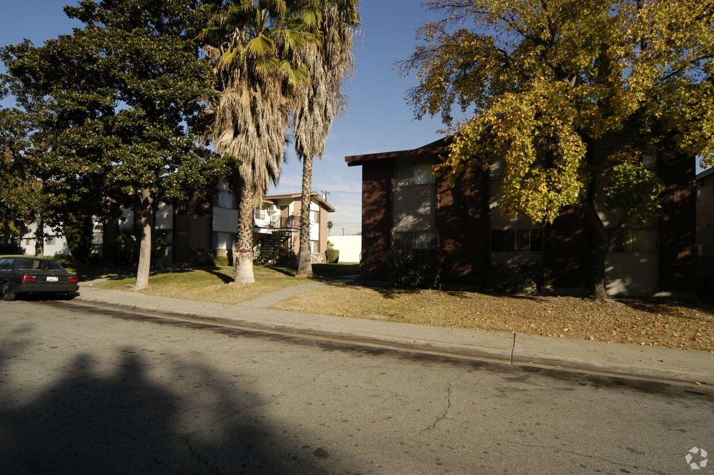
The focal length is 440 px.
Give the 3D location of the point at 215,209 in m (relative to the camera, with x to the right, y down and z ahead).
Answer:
(-9.82, -1.94, 30.34)

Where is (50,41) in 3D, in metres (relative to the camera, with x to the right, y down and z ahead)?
(-10.81, -6.90, 15.44)

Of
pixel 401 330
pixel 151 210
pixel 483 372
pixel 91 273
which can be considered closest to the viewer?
pixel 483 372

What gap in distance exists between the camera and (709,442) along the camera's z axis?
446 cm

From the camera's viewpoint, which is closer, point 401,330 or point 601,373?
point 601,373

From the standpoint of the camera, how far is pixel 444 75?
14.1 m

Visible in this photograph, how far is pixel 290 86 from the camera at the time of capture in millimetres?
17422

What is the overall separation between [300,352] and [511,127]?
7.66m

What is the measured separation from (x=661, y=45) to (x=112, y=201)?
18.8 meters

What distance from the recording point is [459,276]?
1762 centimetres

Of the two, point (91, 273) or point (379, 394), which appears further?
point (91, 273)

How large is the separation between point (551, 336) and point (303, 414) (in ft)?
23.1

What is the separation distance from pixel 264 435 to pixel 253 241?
3360cm

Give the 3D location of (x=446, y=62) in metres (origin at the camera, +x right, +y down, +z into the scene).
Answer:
(2.91, -5.65, 14.16)

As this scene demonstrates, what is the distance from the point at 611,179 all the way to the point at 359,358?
924 cm

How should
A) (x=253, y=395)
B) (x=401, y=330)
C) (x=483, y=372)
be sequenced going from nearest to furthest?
1. (x=253, y=395)
2. (x=483, y=372)
3. (x=401, y=330)

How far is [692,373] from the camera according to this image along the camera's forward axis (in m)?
7.07

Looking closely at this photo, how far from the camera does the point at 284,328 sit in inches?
420

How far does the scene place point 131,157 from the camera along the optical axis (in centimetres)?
1505

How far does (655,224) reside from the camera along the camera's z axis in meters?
15.2

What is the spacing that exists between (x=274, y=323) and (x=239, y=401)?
18.9 ft

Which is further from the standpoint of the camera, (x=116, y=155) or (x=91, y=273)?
(x=91, y=273)

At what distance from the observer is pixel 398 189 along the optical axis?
19094mm
